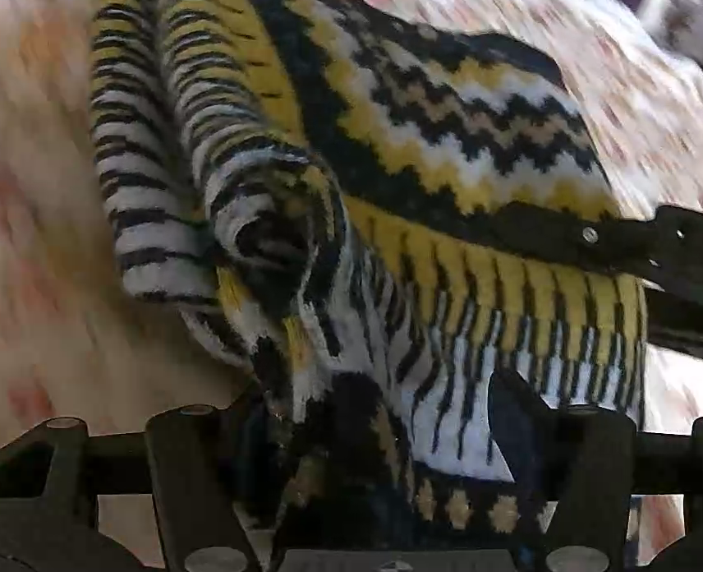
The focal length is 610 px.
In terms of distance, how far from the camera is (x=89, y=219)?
167mm

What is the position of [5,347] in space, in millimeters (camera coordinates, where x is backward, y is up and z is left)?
(-140, -17, 89)

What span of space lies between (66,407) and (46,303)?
0.094 feet

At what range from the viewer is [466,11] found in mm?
402

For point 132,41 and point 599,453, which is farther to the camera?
point 132,41

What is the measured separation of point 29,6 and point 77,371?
134 mm

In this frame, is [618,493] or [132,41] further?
[132,41]

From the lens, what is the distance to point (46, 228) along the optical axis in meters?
0.16

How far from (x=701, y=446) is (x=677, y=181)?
52.8 cm

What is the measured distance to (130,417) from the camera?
0.15 m

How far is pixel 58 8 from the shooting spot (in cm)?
19.0

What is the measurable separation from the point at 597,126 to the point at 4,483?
1.569 ft

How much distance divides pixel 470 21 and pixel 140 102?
30.3 cm

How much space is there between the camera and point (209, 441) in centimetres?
9.4

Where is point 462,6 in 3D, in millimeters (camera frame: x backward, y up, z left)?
(-403, 200, -78)

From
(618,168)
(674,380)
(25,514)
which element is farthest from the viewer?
(618,168)

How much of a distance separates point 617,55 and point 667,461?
640 mm

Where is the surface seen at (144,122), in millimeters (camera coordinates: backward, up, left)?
(-168, 47, 61)

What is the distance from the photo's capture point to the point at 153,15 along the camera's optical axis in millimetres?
194

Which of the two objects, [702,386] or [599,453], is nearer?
[599,453]

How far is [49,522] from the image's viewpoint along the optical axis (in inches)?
2.59

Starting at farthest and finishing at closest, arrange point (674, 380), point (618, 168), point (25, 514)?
point (618, 168) > point (674, 380) > point (25, 514)

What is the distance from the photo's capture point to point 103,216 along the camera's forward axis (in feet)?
0.56
